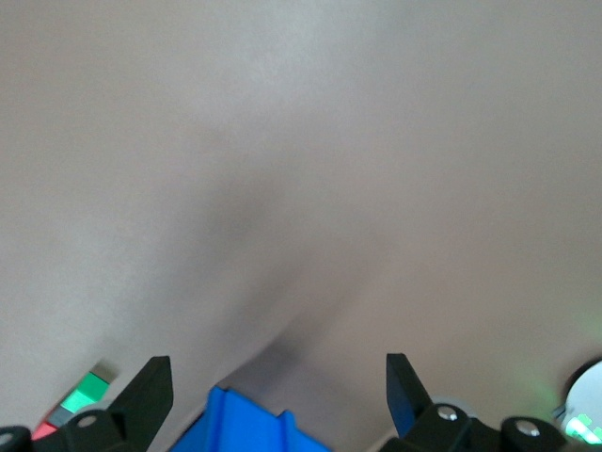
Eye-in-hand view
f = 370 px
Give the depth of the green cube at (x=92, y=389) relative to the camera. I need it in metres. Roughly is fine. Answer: 0.50m.
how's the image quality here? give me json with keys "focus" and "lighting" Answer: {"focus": "a bit soft", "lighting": "dim and uneven, with soft shadows"}
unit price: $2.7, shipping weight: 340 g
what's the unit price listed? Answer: the unit price is $2.7.
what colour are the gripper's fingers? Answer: black
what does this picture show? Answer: a mostly bare greyish-beige surface with soft shadows, with black gripper fingers and a few colourful objects along the bottom edge.
